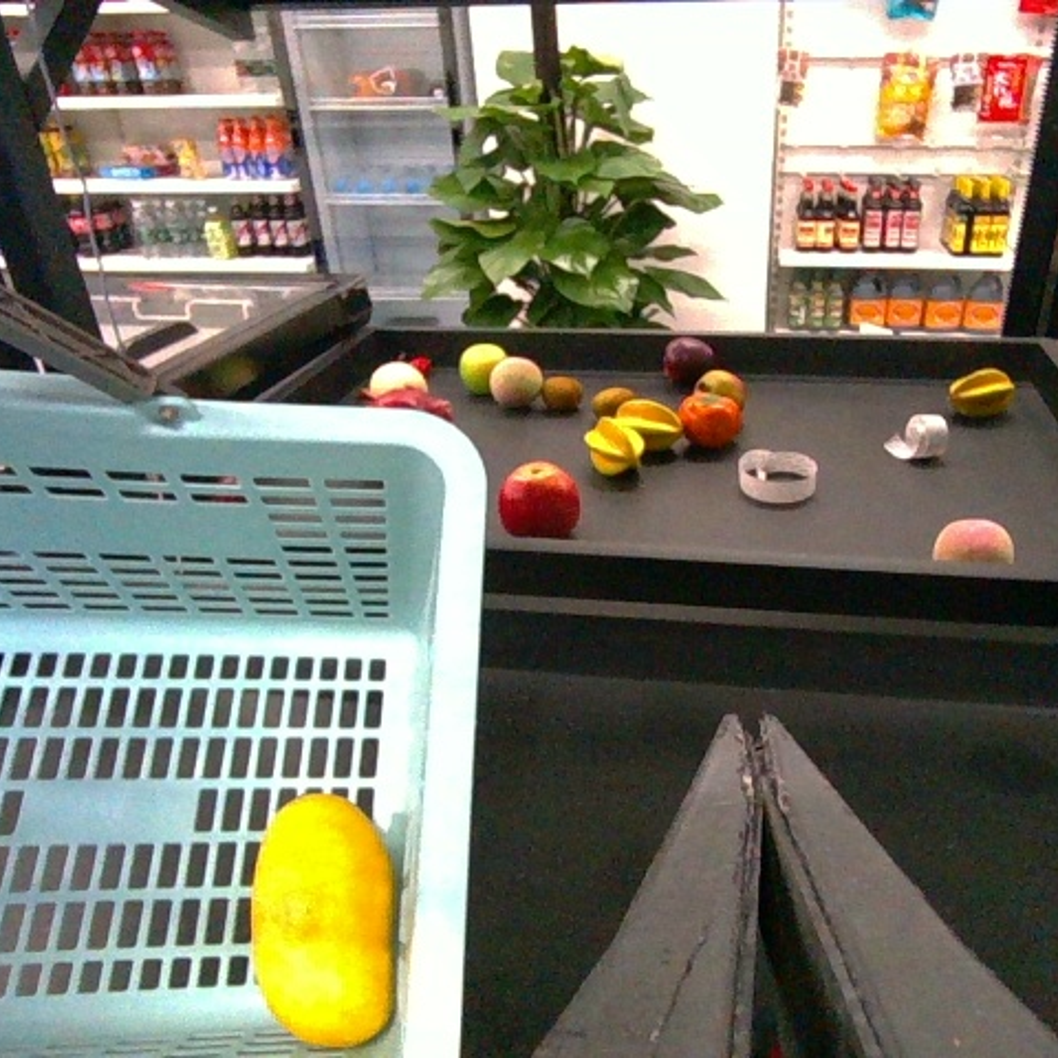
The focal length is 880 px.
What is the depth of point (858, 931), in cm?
6.7
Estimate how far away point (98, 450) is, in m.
0.359
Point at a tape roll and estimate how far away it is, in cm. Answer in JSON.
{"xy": [779, 474], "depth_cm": 112.4}
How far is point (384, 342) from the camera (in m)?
1.511
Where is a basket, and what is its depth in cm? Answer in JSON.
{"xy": [217, 530], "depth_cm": 41.0}
